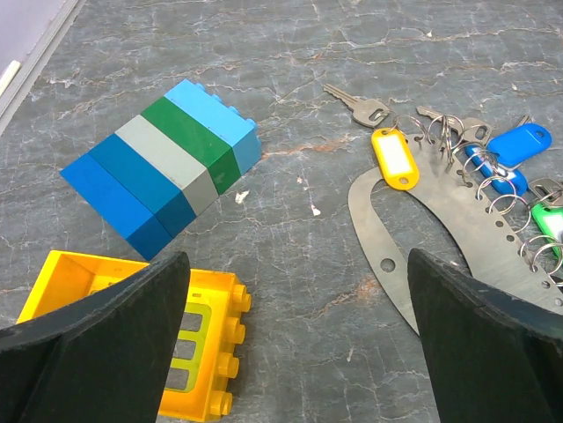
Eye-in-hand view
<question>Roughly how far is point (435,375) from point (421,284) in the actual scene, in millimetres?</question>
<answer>Around 30mm</answer>
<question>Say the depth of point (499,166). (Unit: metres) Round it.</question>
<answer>Around 0.23m</answer>
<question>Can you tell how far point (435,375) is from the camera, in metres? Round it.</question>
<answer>Around 0.12m</answer>
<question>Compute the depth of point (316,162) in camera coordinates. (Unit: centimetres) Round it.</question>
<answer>Around 25cm</answer>
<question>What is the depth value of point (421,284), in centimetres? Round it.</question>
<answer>Around 13cm</answer>
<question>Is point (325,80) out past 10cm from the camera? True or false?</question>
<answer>True</answer>
